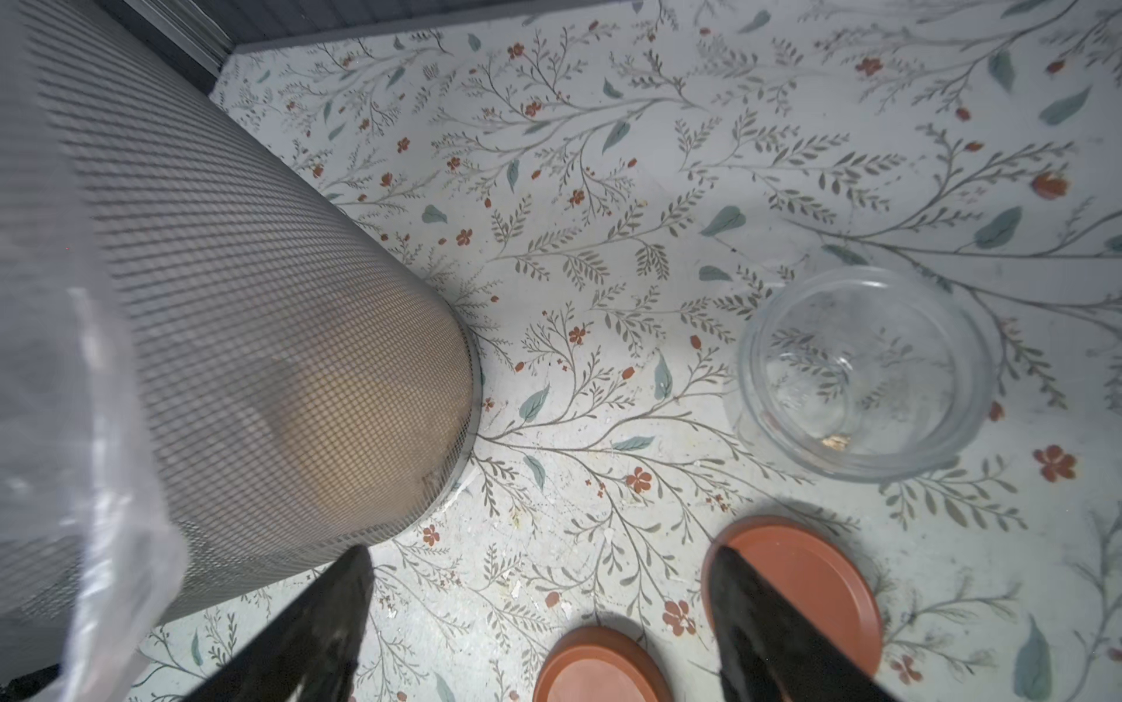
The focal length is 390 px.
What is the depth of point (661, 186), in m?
0.312
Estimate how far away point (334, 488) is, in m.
0.181
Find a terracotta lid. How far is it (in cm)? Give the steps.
Position in the image: (598, 666)
Opposite edges: (543, 664), (655, 664)
Span in the image = 655 - 543 = 112 px
Physical span ≈ 6.6 cm
Distance from the camera = focal length × physical span / span in the image = 390 × 6.6 / 112 = 23.0 cm
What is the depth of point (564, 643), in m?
0.245
